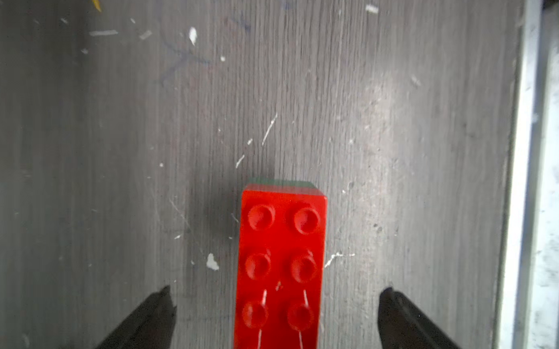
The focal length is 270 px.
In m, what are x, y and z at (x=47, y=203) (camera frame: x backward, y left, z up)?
(-0.167, 0.148, -0.017)

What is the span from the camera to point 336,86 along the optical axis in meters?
0.170

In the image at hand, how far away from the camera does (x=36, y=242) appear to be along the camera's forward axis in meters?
0.169

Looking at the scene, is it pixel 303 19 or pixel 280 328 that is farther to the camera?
pixel 303 19

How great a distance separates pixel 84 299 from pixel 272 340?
0.481ft

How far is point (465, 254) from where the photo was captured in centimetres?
18.6

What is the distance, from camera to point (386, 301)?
0.091 m

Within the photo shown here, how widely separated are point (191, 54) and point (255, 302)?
138mm

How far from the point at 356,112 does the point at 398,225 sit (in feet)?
0.245

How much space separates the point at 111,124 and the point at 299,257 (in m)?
0.144

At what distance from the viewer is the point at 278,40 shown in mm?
165

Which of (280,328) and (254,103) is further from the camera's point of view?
(254,103)

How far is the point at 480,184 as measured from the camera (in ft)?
0.597

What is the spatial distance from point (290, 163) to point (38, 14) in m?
0.179

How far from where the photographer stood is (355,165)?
0.576 feet

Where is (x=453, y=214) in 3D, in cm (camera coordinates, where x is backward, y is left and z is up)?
(-18.3, -11.5, -2.4)

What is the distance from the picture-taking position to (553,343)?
7.66 inches

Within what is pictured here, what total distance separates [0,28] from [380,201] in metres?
0.260

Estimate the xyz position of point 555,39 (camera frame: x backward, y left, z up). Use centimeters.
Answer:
(-17.4, -17.8, 8.2)

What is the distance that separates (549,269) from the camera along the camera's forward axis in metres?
0.189

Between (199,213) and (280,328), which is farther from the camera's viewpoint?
(199,213)
